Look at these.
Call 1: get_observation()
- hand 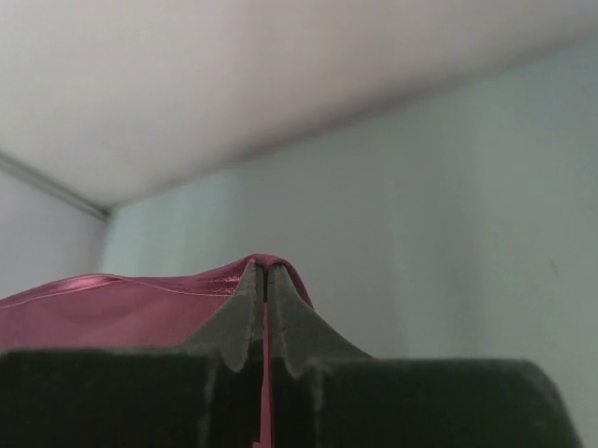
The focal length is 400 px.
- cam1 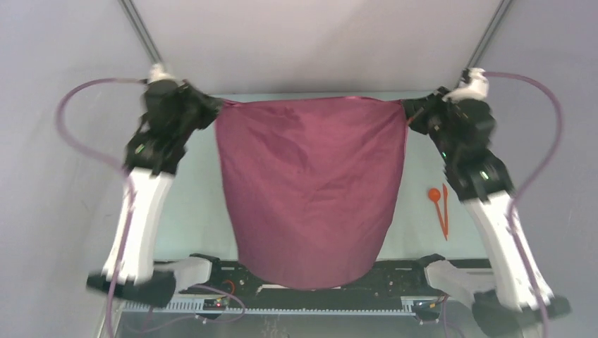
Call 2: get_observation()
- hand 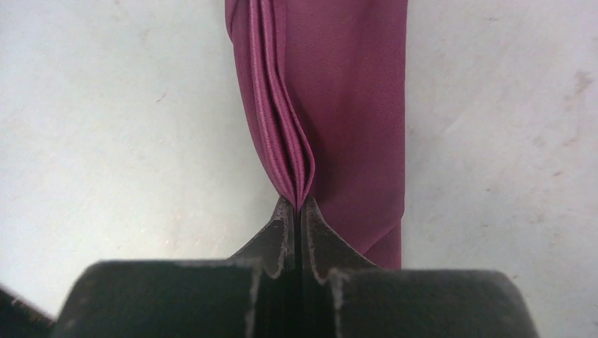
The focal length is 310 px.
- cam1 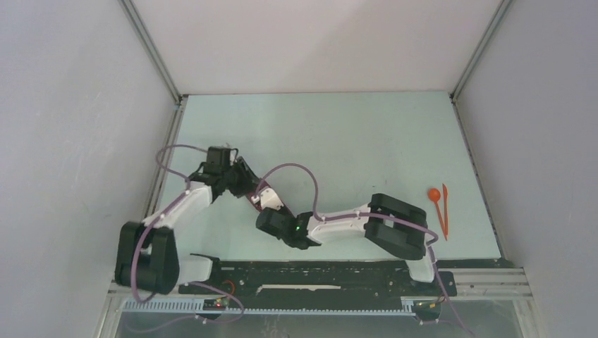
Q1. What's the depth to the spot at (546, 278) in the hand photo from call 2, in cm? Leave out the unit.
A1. 17.2

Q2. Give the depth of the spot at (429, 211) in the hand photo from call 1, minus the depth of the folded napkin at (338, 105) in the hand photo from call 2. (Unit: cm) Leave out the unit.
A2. 40.7

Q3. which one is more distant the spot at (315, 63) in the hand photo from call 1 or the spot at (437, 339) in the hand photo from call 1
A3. spot at (315, 63) in the hand photo from call 1

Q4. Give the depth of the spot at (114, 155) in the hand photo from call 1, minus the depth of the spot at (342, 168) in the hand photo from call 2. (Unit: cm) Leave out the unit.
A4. 64.3

